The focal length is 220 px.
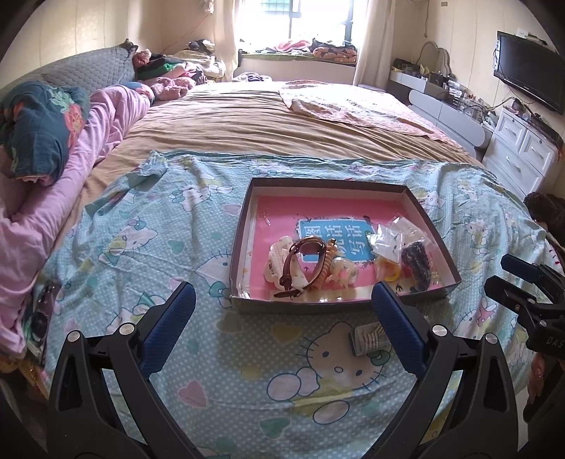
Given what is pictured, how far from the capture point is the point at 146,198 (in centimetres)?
38.4

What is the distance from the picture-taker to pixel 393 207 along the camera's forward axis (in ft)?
1.254

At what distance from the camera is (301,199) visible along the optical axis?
0.387 m

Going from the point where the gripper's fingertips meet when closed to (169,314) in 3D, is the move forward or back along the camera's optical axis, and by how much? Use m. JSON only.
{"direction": "back", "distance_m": 0.051}

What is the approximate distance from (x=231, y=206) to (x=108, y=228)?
0.246 metres

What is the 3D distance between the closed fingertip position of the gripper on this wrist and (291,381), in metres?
0.130

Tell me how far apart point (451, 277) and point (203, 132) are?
0.734 m

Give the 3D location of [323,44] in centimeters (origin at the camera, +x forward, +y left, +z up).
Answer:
(201.7, -52.5, 229.7)

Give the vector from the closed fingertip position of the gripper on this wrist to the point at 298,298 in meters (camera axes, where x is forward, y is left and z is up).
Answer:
(0.117, -0.019, -0.052)

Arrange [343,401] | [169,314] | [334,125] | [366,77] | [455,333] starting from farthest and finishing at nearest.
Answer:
[366,77]
[334,125]
[455,333]
[343,401]
[169,314]

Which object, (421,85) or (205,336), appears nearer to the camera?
(205,336)

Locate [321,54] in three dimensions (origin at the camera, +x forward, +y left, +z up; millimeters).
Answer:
(2075, -491, 2142)

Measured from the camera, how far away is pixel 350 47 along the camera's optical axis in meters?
1.973

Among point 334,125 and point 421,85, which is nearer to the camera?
point 334,125

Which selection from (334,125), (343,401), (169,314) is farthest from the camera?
(334,125)

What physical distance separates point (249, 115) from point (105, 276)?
2.331 feet

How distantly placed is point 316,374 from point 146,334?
185 mm

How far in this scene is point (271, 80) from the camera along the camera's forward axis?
82.66 inches

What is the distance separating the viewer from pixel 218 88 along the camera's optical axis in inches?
47.91

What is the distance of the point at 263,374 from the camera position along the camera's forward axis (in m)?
0.181

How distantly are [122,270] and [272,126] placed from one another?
584mm

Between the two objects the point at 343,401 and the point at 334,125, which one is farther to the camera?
the point at 334,125

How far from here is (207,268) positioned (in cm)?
27.1

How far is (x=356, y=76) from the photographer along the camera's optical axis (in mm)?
2122

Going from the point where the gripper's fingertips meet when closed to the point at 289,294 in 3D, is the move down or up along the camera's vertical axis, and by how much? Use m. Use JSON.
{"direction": "down", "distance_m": 0.036}

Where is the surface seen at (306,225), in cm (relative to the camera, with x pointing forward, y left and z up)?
(33.8, -3.8, 0.0)

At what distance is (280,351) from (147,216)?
1.064ft
